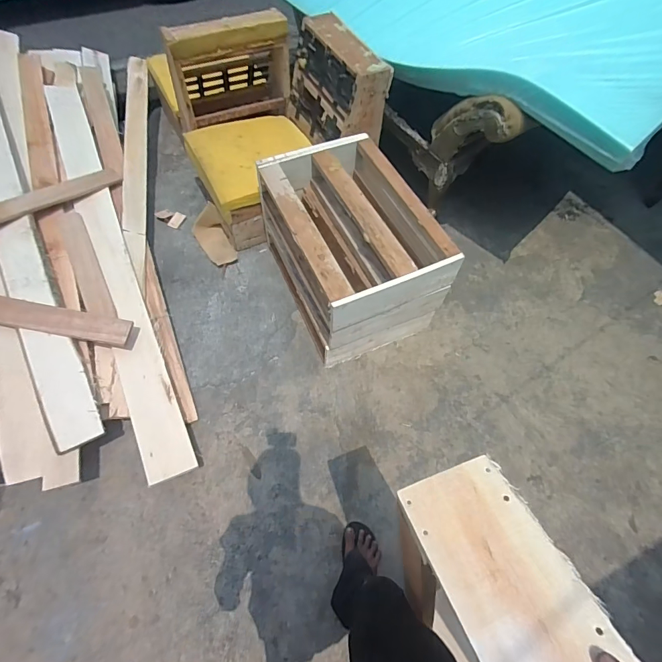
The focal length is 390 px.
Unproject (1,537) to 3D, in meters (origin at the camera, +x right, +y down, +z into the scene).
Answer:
(-0.981, 0.616, 1.160)

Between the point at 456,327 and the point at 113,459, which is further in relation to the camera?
the point at 456,327

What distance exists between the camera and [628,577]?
1172 mm

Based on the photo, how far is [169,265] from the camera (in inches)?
66.59

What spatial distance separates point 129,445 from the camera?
1.306 metres

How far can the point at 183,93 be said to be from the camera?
1.535m

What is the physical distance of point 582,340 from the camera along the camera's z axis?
1.567 meters

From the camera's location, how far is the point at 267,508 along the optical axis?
49.49 inches

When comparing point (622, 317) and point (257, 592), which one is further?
point (622, 317)

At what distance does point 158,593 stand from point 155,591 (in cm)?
1.1

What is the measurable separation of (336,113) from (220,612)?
1733 mm

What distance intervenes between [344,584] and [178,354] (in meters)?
0.959

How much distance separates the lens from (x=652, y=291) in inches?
67.43

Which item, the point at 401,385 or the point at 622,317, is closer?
the point at 401,385

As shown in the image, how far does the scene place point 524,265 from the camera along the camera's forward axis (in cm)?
175.8

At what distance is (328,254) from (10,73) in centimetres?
175.1

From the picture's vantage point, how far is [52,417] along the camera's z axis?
3.871 feet

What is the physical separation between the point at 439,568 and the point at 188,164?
2052mm

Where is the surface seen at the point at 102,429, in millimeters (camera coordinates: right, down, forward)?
(-702, 301, 1195)

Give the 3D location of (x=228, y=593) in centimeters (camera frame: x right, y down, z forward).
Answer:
(-30.0, 76.4, 113.5)

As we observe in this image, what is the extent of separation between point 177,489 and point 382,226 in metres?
1.086
